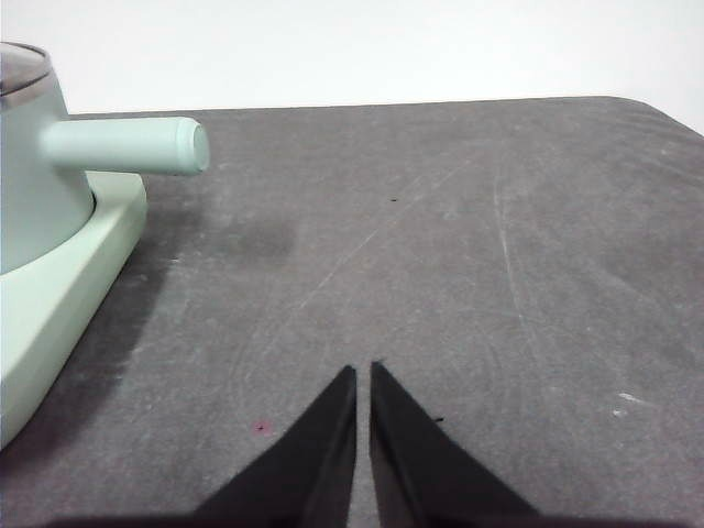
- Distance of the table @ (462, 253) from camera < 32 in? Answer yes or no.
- yes
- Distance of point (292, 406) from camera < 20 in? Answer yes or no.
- yes
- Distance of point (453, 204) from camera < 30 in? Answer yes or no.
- yes
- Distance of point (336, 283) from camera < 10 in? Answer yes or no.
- no
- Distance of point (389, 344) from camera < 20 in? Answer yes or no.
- yes
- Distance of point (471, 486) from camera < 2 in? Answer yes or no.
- no
